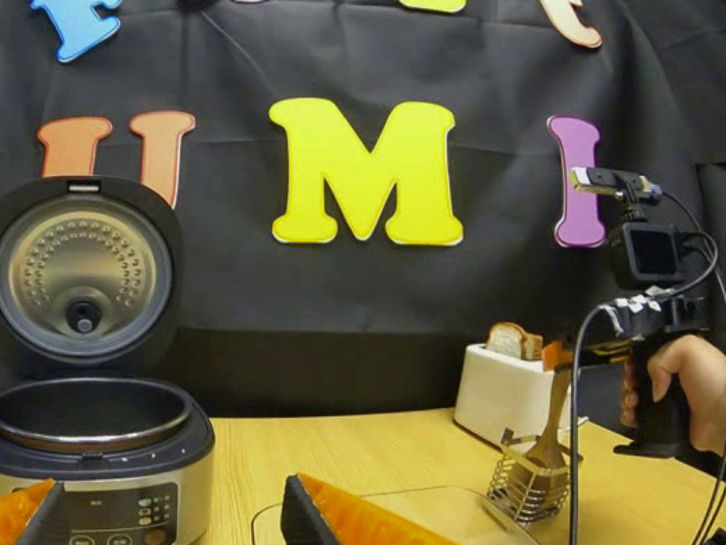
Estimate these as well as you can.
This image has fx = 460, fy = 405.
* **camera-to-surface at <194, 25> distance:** 0.73 metres
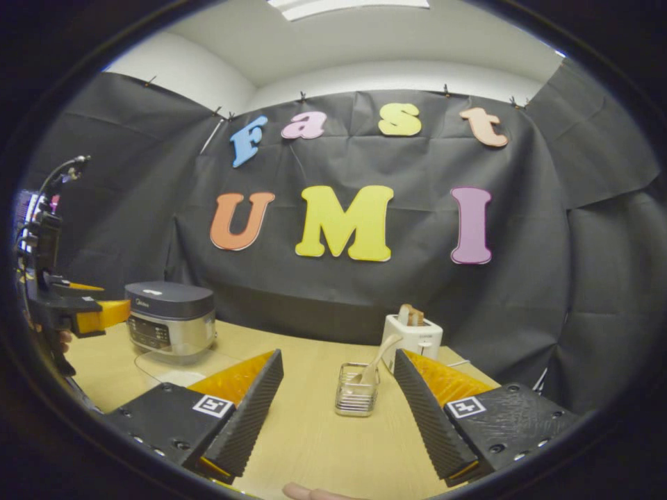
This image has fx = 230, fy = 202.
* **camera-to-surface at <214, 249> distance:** 0.92 metres
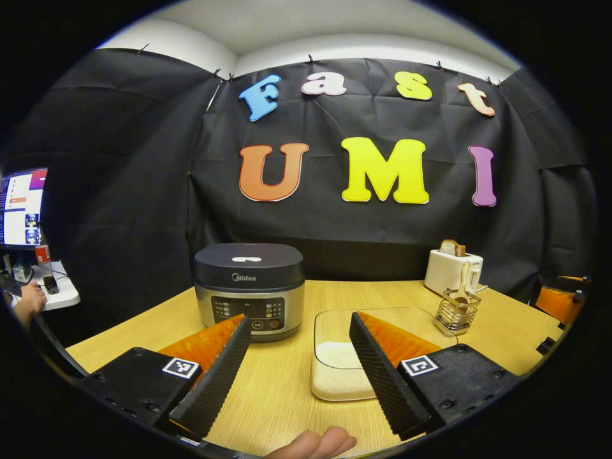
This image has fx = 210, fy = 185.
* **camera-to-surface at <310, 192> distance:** 0.76 metres
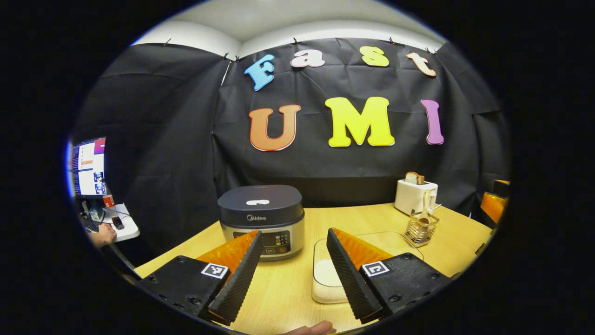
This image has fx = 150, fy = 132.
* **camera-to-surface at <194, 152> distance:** 0.73 metres
